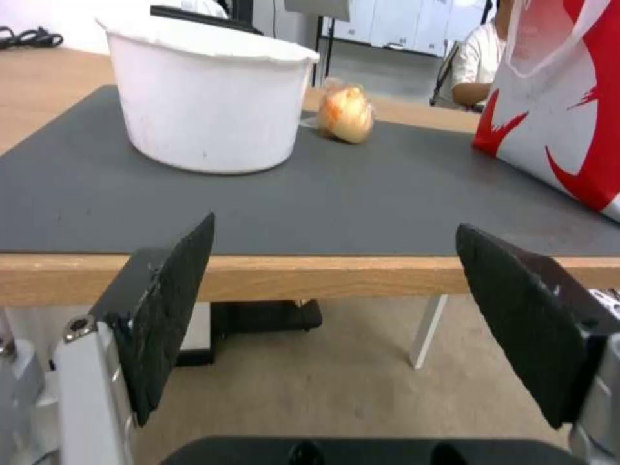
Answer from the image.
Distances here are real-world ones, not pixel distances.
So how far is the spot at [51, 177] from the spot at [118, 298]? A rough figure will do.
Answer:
0.27 m
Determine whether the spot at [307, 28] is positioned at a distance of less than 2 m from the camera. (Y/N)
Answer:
N
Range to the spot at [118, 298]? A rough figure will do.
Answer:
0.08 m
